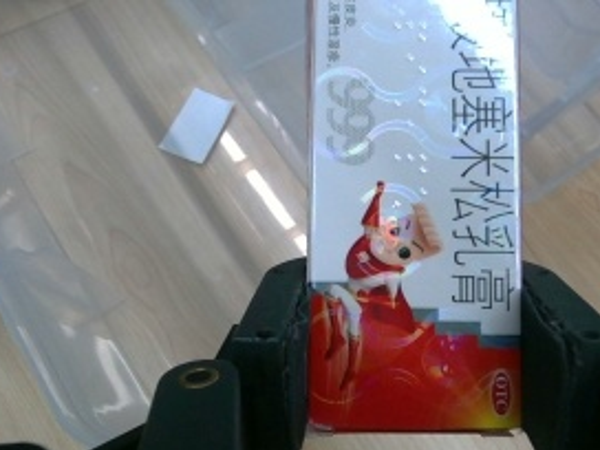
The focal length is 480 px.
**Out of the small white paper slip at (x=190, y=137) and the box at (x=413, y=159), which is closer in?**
The box.

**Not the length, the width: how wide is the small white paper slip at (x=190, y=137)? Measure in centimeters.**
3.1 cm.

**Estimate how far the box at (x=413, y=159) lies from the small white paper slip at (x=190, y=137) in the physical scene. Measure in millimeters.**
264 mm.

